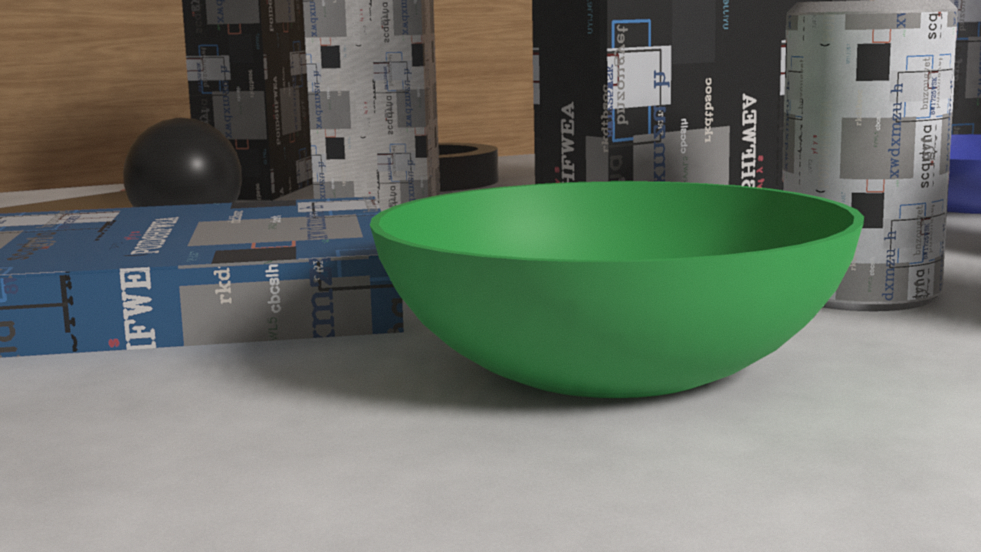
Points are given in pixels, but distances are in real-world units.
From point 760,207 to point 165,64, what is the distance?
0.811 meters

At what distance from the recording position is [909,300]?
1.601 ft

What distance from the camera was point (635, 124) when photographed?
596 millimetres

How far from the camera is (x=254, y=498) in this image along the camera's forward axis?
12.41 inches

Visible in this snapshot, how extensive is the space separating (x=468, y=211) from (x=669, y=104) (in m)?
0.176

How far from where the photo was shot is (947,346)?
1.441 feet

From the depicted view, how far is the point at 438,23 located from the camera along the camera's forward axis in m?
1.239

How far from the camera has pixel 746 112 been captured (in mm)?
638

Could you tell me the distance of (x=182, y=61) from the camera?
3.765 ft

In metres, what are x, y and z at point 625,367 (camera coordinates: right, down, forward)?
(0.040, 0.027, 0.359)

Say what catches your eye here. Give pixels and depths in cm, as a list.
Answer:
- ball (182, 165): 67.7 cm

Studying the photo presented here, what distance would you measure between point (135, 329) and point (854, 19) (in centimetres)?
29.7

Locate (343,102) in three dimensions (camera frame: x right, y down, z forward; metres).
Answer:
(-0.086, -0.102, 0.719)

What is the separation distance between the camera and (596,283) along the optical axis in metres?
0.337

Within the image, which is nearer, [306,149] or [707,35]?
[707,35]

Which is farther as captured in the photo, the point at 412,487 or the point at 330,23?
the point at 330,23

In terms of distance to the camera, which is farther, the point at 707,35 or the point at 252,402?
the point at 707,35
